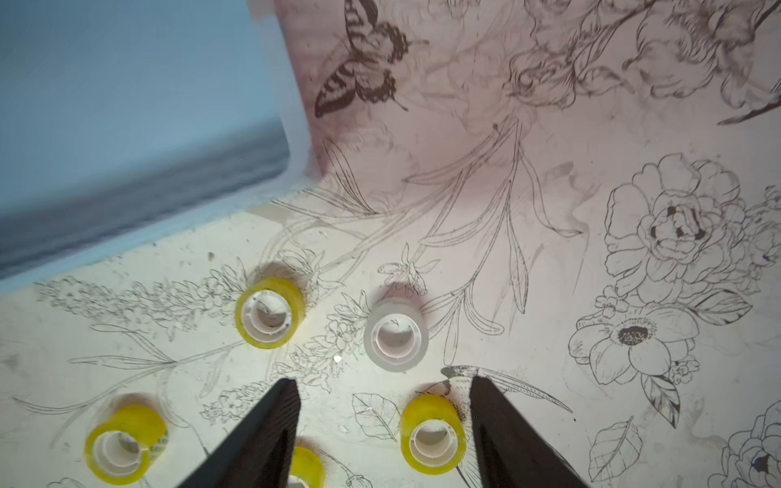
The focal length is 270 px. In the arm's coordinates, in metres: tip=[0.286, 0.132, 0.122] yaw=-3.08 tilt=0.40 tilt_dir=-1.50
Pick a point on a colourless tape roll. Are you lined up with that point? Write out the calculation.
Colourless tape roll: pixel (397, 332)
Going straight down, the gripper lands at: (386, 305)
Offset right in the image ~ 0.009 m
Offset up in the image ~ -0.024 m
Image right, in the arm's axes = (cos(yaw), sin(yaw)) = (cos(-3.08), sin(-3.08)) = (-0.998, -0.062)
Image up, in the arm's axes = (-sin(yaw), cos(yaw)) = (0.062, -0.998)
Move = offset right * image right + offset up * image up = 0.009 * (-0.998, -0.062) + (-0.024) * (0.062, -0.998) = (-0.010, 0.023) m
Goal = tip + move = (0.286, 0.132) + (-0.010, 0.023) = (0.276, 0.155) m
Length of the move = sqrt((-0.010)**2 + 0.023**2) = 0.025 m
Lined up (within 0.02 m)? 0.025 >= 0.02, so no
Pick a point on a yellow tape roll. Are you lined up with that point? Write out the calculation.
Yellow tape roll: pixel (126, 443)
Going straight down, the gripper lands at: (386, 305)
Offset right in the image ~ -0.210 m
Offset up in the image ~ -0.110 m
Image right, in the arm's axes = (cos(yaw), sin(yaw)) = (cos(-3.08), sin(-3.08)) = (-0.998, -0.062)
Image up, in the arm's axes = (-sin(yaw), cos(yaw)) = (0.062, -0.998)
Move = offset right * image right + offset up * image up = -0.210 * (-0.998, -0.062) + (-0.110) * (0.062, -0.998) = (0.203, 0.123) m
Goal = tip + move = (0.286, 0.132) + (0.203, 0.123) = (0.489, 0.255) m
Length of the move = sqrt(0.203**2 + 0.123**2) = 0.237 m
Lined up (within 0.02 m)? 0.237 >= 0.02, so no
